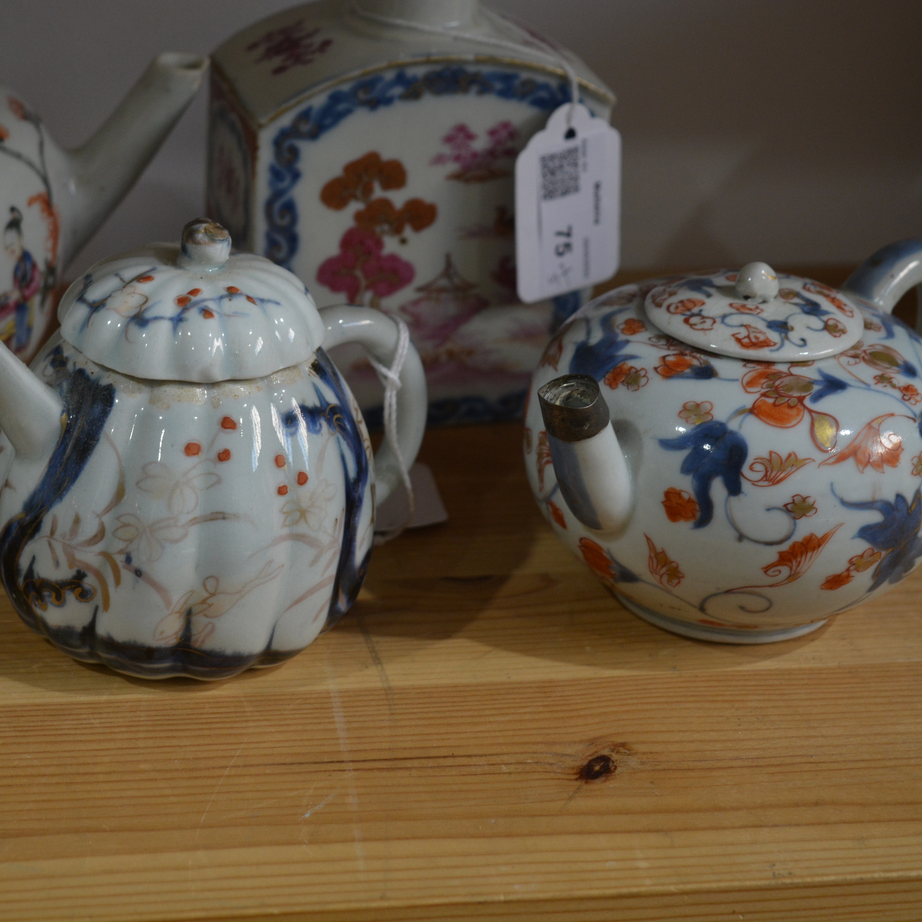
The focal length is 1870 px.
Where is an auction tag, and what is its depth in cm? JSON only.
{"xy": [567, 205], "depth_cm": 57.5}
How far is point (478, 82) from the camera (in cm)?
55.2
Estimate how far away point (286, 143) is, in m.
0.55
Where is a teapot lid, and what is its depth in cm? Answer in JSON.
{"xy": [191, 312], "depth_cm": 45.6}
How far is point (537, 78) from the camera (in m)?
0.56
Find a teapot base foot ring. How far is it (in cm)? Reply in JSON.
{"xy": [715, 632], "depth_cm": 52.2}
